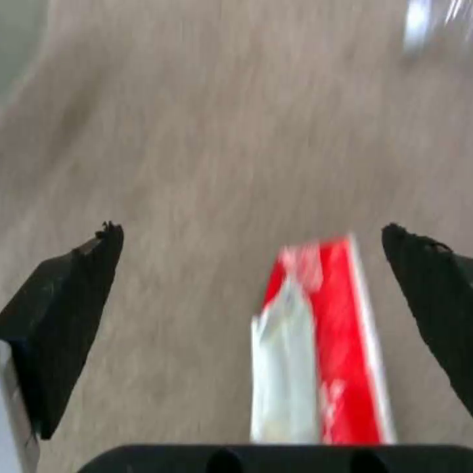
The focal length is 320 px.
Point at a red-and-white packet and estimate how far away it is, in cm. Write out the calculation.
Position in the image: (314, 332)
Endpoints: (252, 340), (378, 340)
Span in pixels = 378 - 252 = 126 px
True span ≈ 9.1 cm
Distance from the camera = focal length * true span / span in pixels = 320 * 9.1 / 126 = 23.1 cm
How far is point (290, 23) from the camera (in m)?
0.363
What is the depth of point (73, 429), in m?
0.272
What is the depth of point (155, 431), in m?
0.256
